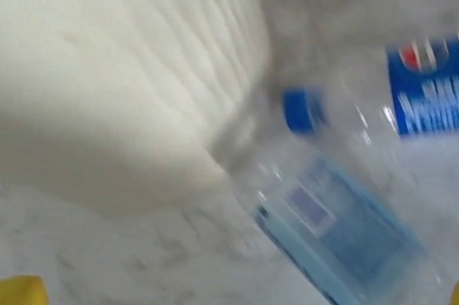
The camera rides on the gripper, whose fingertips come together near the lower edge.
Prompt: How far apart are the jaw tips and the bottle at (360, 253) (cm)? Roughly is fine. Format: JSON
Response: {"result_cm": 15}

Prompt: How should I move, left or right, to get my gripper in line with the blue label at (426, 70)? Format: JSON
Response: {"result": "right"}

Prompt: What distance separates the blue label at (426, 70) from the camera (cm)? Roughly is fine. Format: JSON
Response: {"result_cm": 26}

